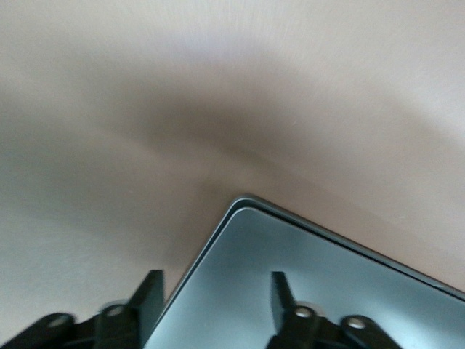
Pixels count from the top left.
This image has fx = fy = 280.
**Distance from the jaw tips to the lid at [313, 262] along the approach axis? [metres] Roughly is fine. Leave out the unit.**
0.03

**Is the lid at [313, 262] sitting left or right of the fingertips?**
right

